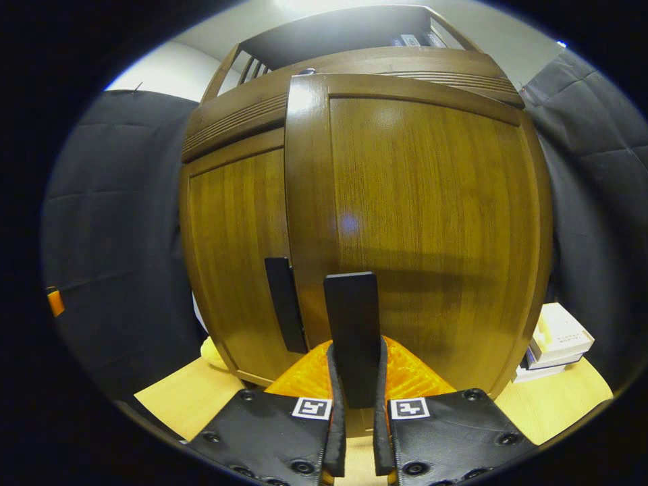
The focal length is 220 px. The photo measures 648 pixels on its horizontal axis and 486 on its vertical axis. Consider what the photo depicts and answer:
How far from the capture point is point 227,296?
1.094 feet

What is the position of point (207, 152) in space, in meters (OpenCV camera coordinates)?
(-0.200, -0.167, 0.292)

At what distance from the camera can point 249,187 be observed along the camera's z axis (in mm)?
274

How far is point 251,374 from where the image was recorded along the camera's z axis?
1.237 ft

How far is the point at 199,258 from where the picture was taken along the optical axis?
0.343 metres

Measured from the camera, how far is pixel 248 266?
0.978 feet

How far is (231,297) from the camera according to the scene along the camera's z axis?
0.329 m

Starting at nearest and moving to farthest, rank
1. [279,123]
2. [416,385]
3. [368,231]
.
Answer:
[416,385] < [368,231] < [279,123]

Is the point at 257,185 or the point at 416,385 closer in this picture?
the point at 416,385

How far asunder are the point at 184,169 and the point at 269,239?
245 millimetres

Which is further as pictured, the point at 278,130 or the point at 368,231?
the point at 278,130

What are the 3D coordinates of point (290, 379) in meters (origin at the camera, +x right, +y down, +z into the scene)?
(-0.020, 0.074, 0.085)

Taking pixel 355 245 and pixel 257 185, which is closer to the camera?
pixel 355 245

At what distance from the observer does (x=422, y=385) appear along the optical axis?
6.9 cm

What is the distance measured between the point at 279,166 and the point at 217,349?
445 mm

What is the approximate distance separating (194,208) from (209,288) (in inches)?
6.33

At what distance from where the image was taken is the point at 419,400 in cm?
5.6

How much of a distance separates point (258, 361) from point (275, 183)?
14.12 inches

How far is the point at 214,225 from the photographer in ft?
1.022

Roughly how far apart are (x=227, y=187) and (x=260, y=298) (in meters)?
0.189

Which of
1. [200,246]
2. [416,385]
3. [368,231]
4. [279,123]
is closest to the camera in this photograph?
[416,385]

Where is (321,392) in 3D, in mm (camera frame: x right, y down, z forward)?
(-5, 73, 73)

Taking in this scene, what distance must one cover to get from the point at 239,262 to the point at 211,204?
0.113 meters
